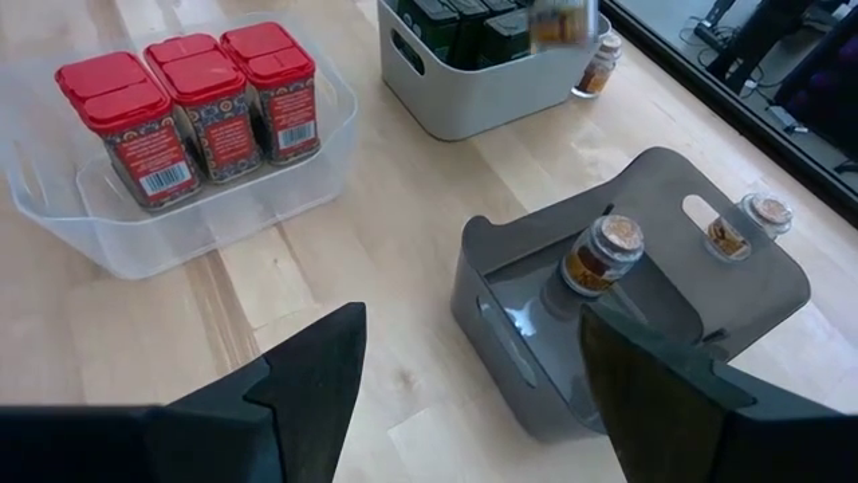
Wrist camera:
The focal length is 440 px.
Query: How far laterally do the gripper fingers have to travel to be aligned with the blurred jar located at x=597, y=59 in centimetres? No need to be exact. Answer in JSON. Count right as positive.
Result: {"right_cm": 16}
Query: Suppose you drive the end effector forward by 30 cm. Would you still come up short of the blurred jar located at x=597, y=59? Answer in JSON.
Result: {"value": true}
